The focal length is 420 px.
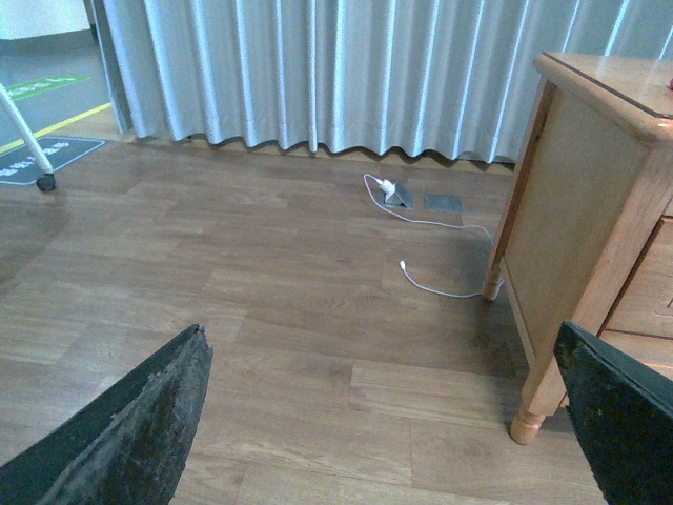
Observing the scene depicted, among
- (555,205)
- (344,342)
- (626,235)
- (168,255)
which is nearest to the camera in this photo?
(626,235)

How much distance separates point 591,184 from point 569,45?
1233 millimetres

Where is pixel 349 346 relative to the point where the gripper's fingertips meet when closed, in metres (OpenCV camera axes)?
(0.017, 0.163, 0.759)

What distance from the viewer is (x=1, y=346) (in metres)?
0.82

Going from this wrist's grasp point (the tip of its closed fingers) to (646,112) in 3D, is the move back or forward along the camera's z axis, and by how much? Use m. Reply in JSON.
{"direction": "forward", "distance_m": 0.286}

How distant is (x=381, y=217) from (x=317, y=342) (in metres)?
0.57

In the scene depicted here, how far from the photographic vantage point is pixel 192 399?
90 millimetres

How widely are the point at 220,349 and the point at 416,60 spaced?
1242 mm

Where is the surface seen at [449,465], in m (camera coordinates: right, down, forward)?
(0.175, 0.321, 0.645)

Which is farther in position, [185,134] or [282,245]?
[185,134]

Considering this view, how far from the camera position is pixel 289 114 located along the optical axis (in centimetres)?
164.7

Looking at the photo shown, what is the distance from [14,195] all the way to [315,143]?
1.05 m

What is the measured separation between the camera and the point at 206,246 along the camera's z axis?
113.5cm

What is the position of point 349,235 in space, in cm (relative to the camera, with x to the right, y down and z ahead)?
(3.9, -6.7, 122.5)

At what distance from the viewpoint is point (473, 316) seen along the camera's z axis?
37.56 inches

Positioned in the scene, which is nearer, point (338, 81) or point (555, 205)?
point (555, 205)

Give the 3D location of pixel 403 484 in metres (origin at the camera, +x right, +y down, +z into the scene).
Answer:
(0.099, 0.336, 0.619)

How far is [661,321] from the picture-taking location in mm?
497

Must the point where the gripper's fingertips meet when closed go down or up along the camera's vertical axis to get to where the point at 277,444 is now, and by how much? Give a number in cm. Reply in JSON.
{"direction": "down", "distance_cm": 27.8}

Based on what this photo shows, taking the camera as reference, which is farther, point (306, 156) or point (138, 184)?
point (306, 156)

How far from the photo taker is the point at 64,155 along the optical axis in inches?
63.42

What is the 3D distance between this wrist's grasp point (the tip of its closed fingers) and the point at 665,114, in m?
0.42

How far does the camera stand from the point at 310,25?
1.44 meters

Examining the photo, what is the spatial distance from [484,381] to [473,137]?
46.04 inches

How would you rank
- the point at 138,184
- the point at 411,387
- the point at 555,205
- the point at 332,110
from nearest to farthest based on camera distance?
the point at 555,205, the point at 411,387, the point at 138,184, the point at 332,110

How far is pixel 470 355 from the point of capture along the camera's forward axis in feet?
2.79

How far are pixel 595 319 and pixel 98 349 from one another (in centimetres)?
85.5
